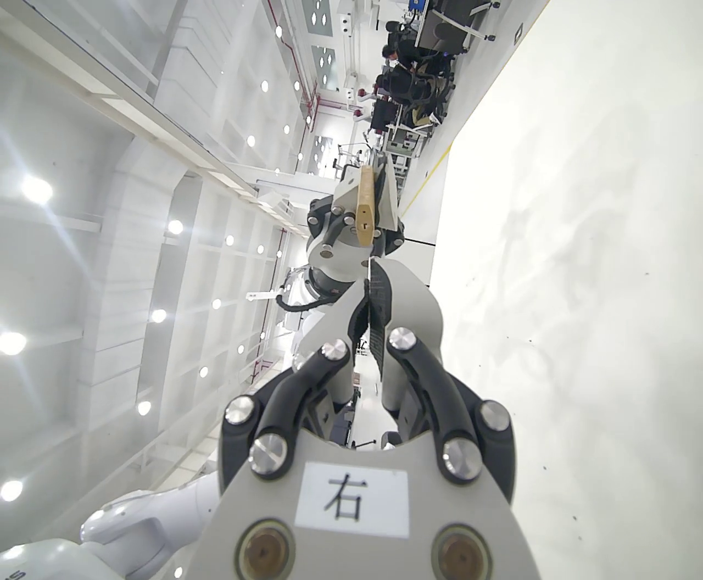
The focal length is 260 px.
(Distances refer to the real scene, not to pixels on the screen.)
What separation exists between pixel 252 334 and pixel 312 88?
6.066 metres

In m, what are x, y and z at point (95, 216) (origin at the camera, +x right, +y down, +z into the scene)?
(-2.836, -0.654, 2.733)

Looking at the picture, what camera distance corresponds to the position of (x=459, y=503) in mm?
54

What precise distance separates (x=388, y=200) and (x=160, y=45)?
177.87 inches

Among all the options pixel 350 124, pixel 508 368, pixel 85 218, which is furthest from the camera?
pixel 350 124

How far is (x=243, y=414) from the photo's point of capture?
67mm

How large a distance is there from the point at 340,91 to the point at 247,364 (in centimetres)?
690.6

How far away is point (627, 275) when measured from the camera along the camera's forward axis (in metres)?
0.160

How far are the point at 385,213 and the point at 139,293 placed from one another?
4.323 metres

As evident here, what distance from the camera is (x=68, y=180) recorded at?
2393 millimetres

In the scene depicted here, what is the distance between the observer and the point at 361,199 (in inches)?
6.90

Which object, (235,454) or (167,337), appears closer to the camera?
(235,454)

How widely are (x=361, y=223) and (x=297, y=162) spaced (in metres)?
6.839

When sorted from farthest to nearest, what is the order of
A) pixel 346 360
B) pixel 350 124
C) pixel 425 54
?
1. pixel 350 124
2. pixel 425 54
3. pixel 346 360

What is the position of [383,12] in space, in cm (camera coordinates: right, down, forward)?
(48.7, -382.0, 360.6)

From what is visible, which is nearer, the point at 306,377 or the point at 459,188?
the point at 306,377

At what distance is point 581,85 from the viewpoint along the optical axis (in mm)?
221

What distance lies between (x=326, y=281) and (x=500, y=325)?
0.692 ft

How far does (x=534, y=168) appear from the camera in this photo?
28.3 centimetres

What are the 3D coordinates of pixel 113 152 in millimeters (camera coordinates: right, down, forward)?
(-2659, -1379, 2761)

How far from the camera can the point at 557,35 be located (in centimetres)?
26.1

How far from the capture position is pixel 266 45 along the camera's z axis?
455.4 centimetres

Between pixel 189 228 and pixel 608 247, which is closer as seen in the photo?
pixel 608 247
